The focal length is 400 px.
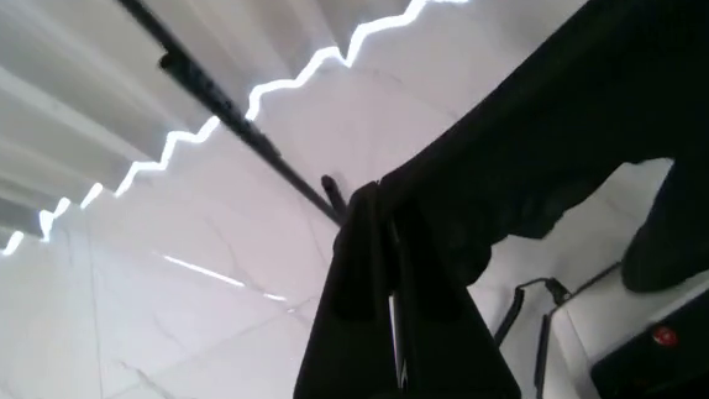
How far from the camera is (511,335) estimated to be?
93.8 centimetres

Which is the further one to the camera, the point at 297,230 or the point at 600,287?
the point at 297,230

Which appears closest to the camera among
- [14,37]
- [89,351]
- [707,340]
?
[707,340]

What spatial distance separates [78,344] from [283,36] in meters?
1.200

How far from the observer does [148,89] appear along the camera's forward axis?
4.000ft

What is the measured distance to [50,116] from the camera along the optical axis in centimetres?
114.6

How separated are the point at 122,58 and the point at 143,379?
940 millimetres

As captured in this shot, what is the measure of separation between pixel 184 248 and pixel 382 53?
0.931 meters

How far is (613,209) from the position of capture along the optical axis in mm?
1008

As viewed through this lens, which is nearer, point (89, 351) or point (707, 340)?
point (707, 340)

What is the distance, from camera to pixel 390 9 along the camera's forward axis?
132.6cm

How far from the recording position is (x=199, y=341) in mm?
1180

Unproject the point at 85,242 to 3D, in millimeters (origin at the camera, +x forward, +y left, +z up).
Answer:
(1420, 970, -157)

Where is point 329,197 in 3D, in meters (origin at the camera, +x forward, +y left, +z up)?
(1.201, 0.074, 0.007)

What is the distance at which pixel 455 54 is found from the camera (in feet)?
4.250

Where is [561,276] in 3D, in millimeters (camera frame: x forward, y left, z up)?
(985, -508, -188)

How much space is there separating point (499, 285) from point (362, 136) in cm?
60.3

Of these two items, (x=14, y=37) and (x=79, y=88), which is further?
(x=79, y=88)

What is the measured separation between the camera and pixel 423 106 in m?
1.262

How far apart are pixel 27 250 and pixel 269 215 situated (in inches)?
39.35

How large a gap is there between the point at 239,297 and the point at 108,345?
0.478 meters

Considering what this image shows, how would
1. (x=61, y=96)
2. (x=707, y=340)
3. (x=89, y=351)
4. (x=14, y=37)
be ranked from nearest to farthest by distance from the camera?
(x=707, y=340)
(x=14, y=37)
(x=61, y=96)
(x=89, y=351)

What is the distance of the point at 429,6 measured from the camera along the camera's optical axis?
137.7cm
